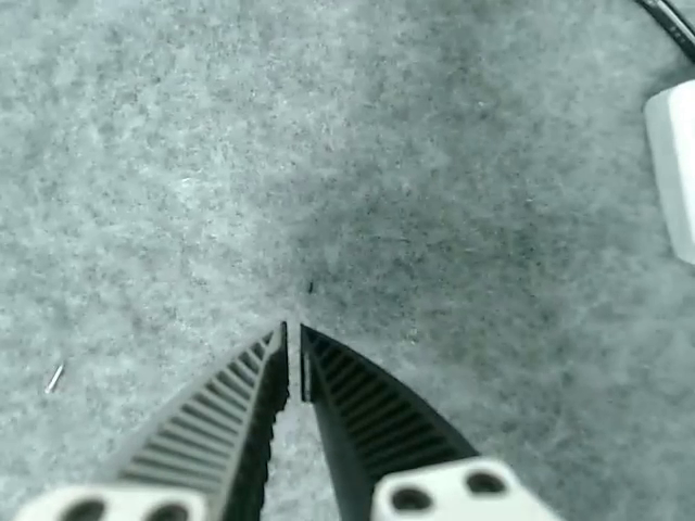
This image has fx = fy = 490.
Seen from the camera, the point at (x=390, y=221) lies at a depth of 14.8 cm.
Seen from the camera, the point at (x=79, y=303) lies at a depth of 15.3 cm.
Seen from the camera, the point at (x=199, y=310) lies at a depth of 15.2 cm.
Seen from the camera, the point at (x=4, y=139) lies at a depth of 15.1 cm.
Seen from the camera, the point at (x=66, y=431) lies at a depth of 15.5 cm.
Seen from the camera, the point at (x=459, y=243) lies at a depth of 14.8 cm.
